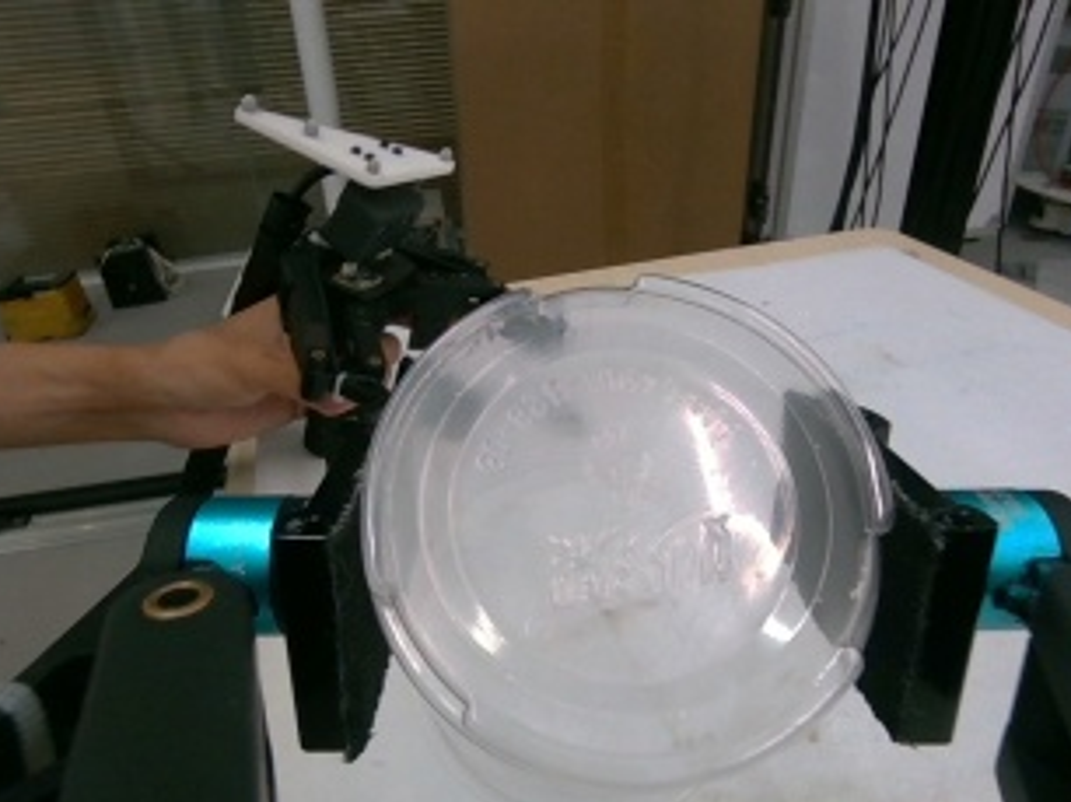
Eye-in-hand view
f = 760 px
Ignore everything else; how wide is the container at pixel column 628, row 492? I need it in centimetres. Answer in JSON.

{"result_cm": 5.5}

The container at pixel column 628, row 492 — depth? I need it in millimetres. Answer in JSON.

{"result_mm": 83}

